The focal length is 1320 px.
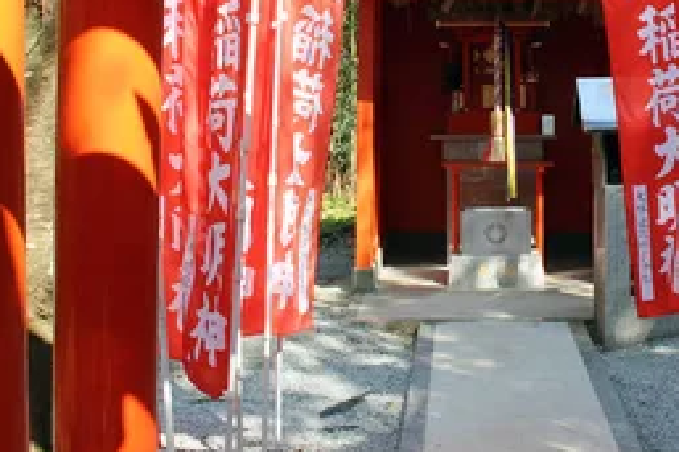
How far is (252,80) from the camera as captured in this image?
536cm

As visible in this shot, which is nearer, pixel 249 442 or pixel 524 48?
pixel 249 442

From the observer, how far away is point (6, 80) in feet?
9.83

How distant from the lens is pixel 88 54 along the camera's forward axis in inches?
163

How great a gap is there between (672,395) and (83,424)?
547 cm

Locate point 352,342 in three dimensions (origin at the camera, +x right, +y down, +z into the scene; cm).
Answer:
(12, 93, 1082)

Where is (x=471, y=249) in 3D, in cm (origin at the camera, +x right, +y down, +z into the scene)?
(126, 23, 1262)

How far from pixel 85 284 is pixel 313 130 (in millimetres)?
2656

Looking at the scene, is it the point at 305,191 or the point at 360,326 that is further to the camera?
the point at 360,326

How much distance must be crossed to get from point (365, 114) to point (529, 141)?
5.70ft

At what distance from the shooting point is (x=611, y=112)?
404 inches

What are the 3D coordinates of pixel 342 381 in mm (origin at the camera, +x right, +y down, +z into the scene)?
(30, 1093, 9551)

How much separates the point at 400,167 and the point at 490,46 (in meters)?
2.13

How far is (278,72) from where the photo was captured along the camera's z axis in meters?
6.16

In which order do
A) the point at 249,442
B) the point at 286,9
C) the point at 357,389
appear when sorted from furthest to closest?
the point at 357,389 > the point at 249,442 > the point at 286,9

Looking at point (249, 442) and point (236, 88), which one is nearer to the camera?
point (236, 88)

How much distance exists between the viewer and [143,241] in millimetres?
4181

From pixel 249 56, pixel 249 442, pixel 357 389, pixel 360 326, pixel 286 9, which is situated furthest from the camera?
pixel 360 326

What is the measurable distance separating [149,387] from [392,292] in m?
8.32

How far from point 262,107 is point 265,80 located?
14 centimetres

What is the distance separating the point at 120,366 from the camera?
4.20 meters

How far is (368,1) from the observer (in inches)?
485

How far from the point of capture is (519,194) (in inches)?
514
